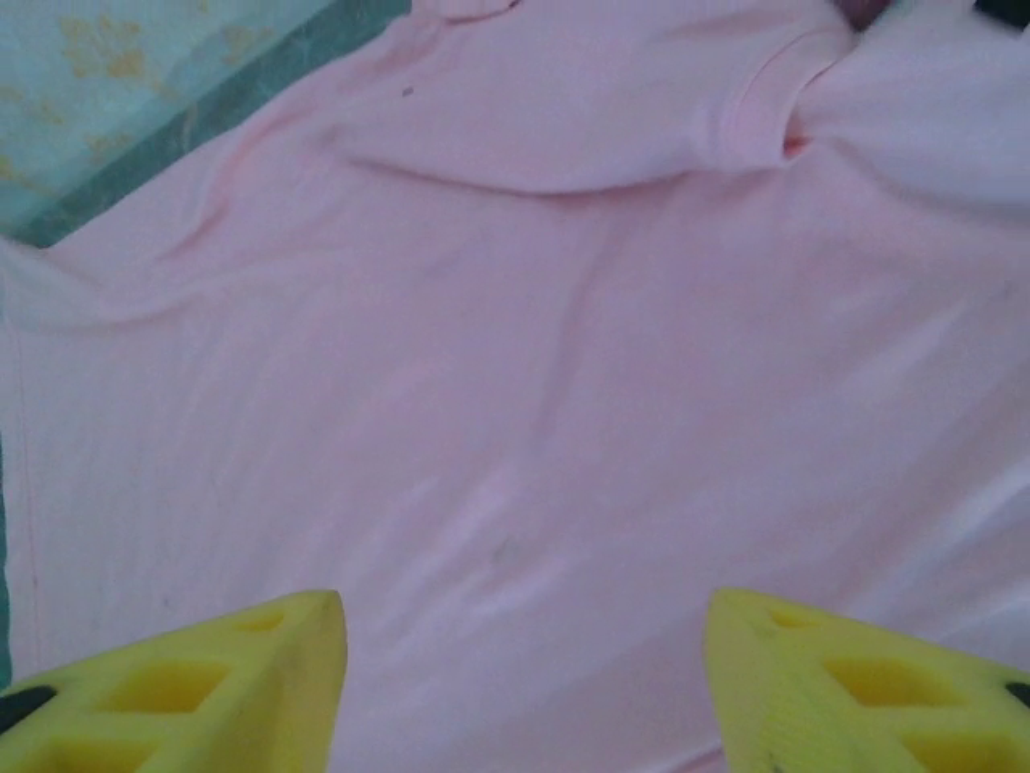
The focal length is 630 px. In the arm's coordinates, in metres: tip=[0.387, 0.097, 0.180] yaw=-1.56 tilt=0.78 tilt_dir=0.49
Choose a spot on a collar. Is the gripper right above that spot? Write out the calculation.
Collar: at (757, 113)
Spot straight below the gripper: (703, 560)
Gap right in the image ≈ 0.034 m
Gap up in the image ≈ 0.179 m
Image right, in the arm's axes = (cos(yaw), sin(yaw)) = (cos(-1.56), sin(-1.56)) = (0.011, -1.000)
Image up, in the arm's axes = (-sin(yaw), cos(yaw)) = (1.000, 0.011)
Move = gap right × image right + gap up × image up = 0.034 × (0.011, -1.000) + 0.179 × (1.000, 0.011) = (0.179, -0.032) m
Target = tip + move = (0.387, 0.097) + (0.179, -0.032) = (0.566, 0.065) m
Length of the move = √(0.179² + (-0.032)²) = 0.182 m
Lined up (within 0.02 m)? 0.182 ≥ 0.02, so no
